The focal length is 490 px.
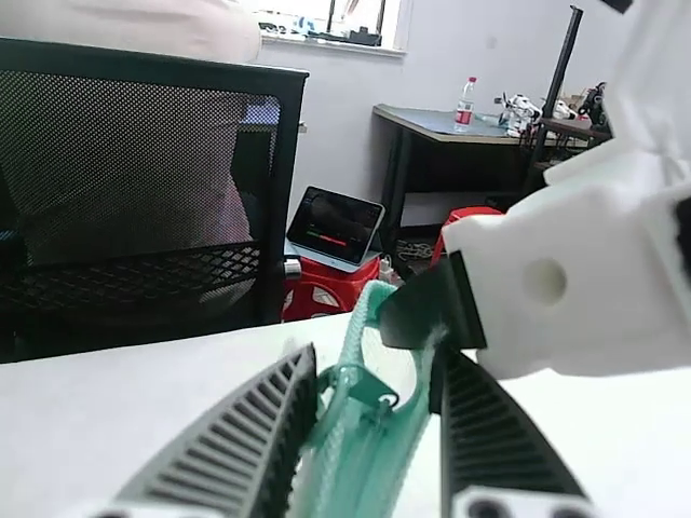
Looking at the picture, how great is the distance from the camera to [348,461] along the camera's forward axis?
12.3 centimetres

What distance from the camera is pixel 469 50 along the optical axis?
2.531m

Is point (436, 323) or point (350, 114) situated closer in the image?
point (436, 323)

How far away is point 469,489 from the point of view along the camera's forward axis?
0.079 m

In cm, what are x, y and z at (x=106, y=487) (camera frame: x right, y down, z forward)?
(-13.6, 13.8, 29.2)

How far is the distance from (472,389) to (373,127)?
2508 mm

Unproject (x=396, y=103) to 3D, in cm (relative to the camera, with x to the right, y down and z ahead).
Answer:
(31.1, -77.0, 249.7)

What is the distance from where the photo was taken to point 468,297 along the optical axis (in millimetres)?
124

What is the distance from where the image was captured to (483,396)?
3.90 inches

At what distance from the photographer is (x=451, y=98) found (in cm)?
260.4

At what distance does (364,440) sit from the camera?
12.5 centimetres

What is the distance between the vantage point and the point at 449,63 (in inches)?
99.23

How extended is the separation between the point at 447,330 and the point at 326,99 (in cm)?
236.4

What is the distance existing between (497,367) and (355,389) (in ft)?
0.116

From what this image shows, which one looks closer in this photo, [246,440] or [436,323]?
[246,440]

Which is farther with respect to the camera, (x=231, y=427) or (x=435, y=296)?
(x=435, y=296)
